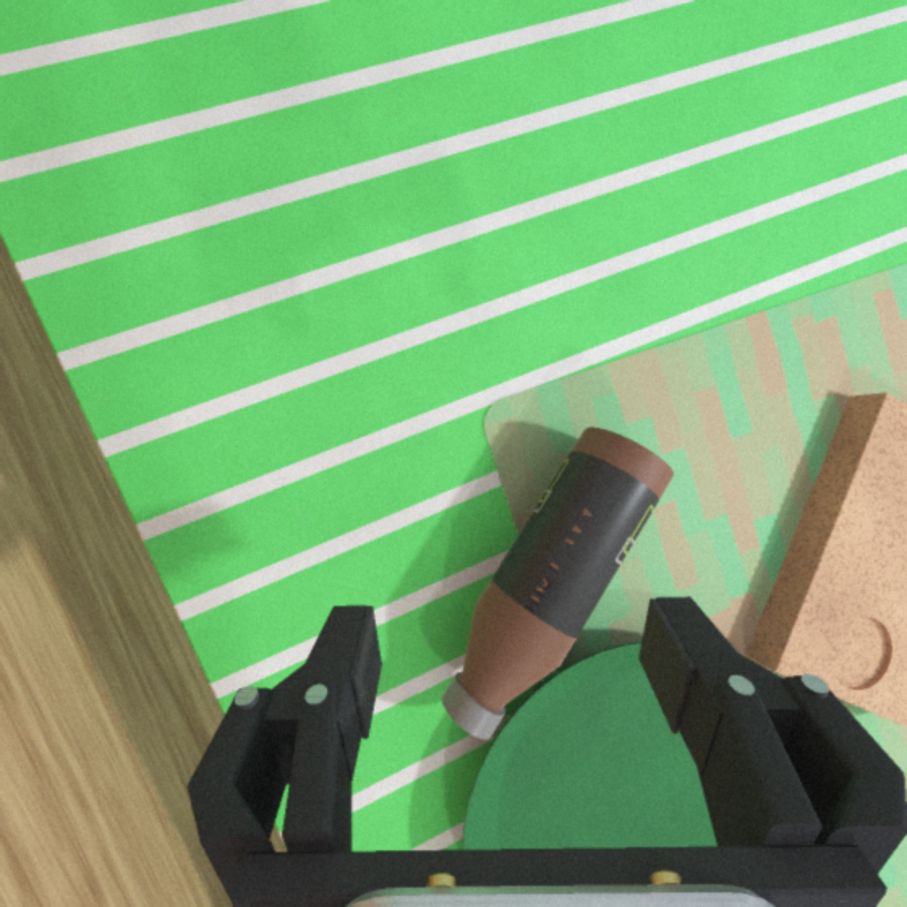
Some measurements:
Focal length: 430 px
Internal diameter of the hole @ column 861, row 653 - 4.5 cm
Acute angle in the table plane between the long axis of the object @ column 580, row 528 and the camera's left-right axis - 57°
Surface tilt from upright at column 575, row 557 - 74°
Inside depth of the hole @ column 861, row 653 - 0.3 cm
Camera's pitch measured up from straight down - 10°
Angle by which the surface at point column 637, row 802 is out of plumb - 90°
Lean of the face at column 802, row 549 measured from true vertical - 0°
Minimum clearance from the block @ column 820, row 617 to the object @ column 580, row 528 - 11.9 cm
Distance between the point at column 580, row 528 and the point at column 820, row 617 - 18.0 cm
